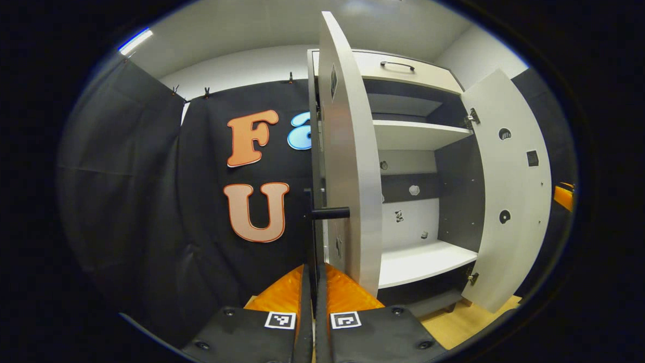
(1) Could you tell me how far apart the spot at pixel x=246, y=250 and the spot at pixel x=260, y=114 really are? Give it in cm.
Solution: 57.5 cm
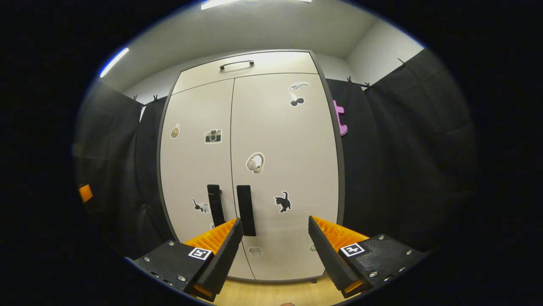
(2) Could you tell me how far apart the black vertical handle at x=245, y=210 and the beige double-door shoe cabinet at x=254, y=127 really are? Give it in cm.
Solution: 22.6 cm
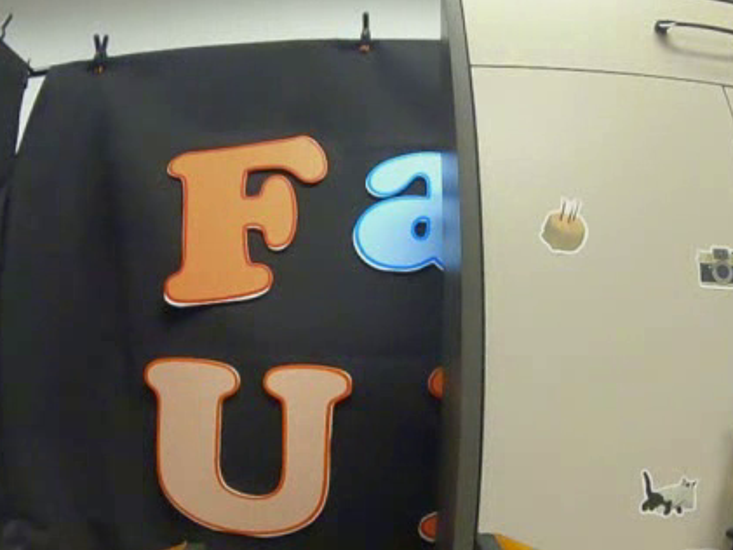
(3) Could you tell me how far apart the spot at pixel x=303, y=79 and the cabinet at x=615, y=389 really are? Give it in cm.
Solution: 85.2 cm
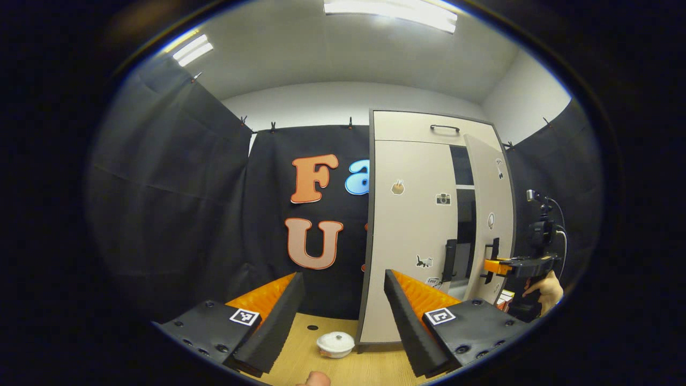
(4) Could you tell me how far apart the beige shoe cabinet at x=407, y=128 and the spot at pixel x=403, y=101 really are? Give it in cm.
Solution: 158.2 cm
